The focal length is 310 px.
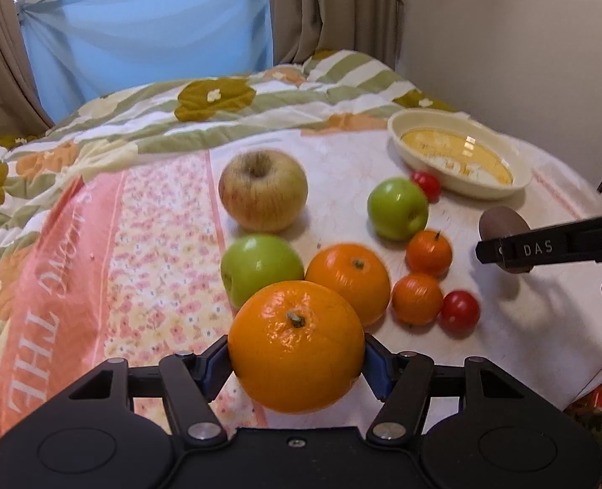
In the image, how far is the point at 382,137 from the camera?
0.406 metres

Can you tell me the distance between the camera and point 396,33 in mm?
1244

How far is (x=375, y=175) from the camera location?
0.338 meters

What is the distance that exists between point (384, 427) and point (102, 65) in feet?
5.314

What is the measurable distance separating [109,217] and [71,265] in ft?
0.259

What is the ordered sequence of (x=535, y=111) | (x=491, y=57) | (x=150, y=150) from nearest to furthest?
(x=150, y=150)
(x=535, y=111)
(x=491, y=57)

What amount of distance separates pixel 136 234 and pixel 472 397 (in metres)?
0.294

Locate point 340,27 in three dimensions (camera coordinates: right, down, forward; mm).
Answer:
(174, -953, 1119)

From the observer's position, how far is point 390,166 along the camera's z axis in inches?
13.91

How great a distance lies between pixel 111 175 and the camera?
0.342m

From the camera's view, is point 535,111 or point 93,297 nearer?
point 93,297

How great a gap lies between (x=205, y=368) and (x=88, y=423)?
0.176ft

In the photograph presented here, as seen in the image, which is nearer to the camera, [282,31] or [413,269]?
[413,269]

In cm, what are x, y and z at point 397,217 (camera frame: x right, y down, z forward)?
(7.8, -2.2, 24.3)

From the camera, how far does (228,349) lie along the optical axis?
0.403ft

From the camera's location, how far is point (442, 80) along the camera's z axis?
114.6 centimetres

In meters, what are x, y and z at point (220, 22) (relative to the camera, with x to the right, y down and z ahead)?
(-0.363, -1.050, 1.159)

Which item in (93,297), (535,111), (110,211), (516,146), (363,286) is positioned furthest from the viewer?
(535,111)

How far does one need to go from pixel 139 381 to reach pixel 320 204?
0.241 metres

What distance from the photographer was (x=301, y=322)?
0.375 feet

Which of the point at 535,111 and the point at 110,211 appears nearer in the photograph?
the point at 110,211

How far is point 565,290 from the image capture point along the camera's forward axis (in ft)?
0.755

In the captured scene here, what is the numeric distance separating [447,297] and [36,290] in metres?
0.304
